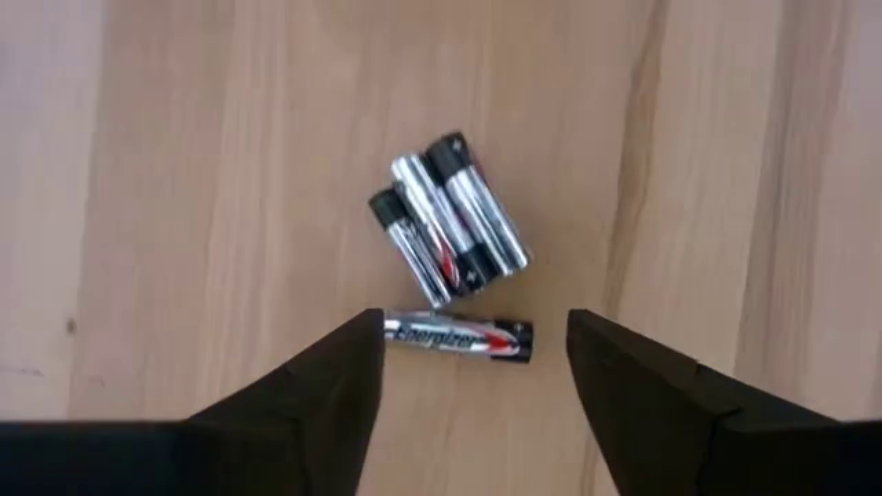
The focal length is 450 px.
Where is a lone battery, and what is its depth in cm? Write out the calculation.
Pixel: (455, 335)
Edges: (456, 351), (461, 316)
Apparent size = sqrt((461 - 456)^2 + (351 - 316)^2) = 35 px
True size ≈ 1.2 cm
Depth = focal length * true size / apparent size = 450 * 1.2 / 35 = 15.4 cm
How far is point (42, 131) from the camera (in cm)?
16.0
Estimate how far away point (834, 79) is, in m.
0.15
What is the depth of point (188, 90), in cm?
15.8
